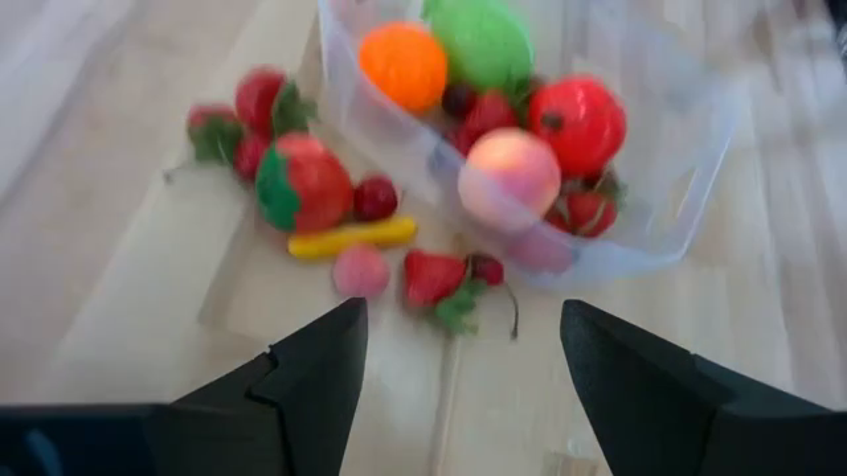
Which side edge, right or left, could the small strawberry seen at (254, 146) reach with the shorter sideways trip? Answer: left
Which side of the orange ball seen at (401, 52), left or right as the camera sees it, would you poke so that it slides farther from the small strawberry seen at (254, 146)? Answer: left
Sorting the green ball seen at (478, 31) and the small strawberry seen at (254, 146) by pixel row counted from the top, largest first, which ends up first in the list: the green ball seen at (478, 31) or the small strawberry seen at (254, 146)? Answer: the small strawberry
